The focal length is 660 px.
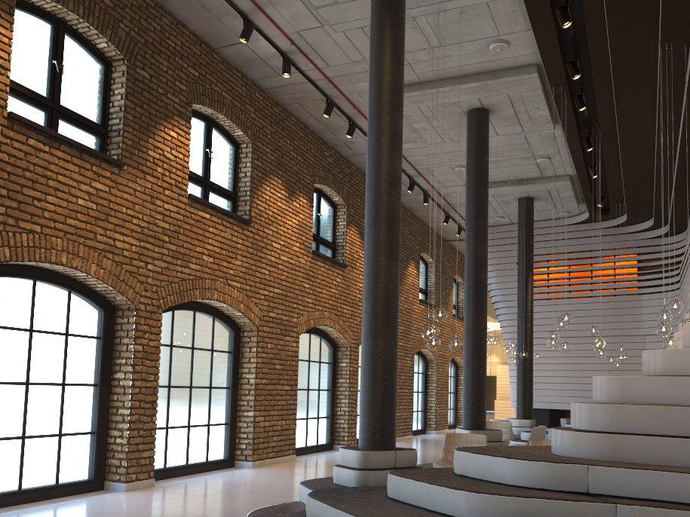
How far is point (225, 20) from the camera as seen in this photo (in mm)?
9265

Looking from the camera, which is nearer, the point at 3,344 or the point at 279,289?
the point at 3,344

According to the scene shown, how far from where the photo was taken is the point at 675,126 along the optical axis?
1081 cm

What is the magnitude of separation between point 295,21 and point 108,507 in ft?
21.3

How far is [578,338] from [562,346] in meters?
8.76

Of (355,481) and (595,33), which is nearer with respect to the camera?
(355,481)

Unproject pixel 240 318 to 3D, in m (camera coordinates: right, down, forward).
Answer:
(-1.65, 0.95, 10.43)

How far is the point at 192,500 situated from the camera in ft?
23.8

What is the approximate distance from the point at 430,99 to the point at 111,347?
20.9 feet

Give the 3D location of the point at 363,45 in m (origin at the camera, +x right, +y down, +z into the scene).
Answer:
(0.26, -2.99, 9.78)

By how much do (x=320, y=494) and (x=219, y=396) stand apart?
19.5 ft

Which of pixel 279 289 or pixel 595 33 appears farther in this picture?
pixel 279 289

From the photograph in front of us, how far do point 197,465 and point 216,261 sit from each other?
9.83 ft

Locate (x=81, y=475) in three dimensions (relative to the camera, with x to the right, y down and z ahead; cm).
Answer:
(-308, 253, 755)

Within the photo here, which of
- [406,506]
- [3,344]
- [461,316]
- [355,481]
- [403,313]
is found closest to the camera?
[406,506]

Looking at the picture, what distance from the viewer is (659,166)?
12583 mm

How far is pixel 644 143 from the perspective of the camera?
1201 centimetres

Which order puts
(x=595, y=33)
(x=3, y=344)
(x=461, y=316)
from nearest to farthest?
1. (x=3, y=344)
2. (x=595, y=33)
3. (x=461, y=316)

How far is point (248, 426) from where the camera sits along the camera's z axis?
10.4 m

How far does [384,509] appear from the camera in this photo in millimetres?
4045

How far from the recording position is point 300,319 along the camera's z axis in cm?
1201

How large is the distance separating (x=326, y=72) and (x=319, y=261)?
369cm

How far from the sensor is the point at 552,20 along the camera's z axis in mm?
8646
